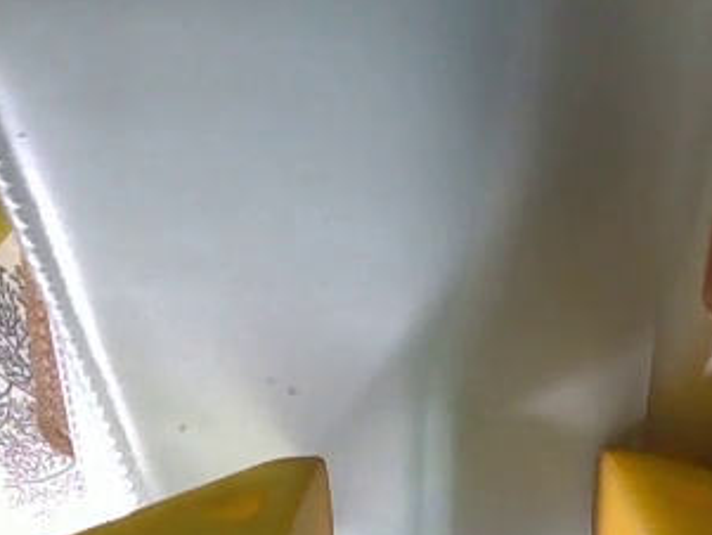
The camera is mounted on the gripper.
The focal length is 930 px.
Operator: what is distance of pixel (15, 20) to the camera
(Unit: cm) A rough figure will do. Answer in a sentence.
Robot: Along the camera's viewing axis, pixel (15, 20) is 9 centimetres out.
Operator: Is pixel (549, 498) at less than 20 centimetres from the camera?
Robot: yes
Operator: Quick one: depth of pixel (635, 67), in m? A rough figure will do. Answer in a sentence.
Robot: The estimated depth of pixel (635, 67) from the camera is 0.07 metres.
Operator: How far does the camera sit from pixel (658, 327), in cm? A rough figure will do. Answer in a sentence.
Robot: Along the camera's viewing axis, pixel (658, 327) is 9 centimetres out.
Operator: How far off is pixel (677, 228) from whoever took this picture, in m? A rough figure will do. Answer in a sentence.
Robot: The estimated depth of pixel (677, 228) from the camera is 0.08 metres.
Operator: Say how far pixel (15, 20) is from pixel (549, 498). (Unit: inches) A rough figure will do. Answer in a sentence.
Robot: A straight line from pixel (15, 20) to pixel (549, 498) would be 3 inches long.
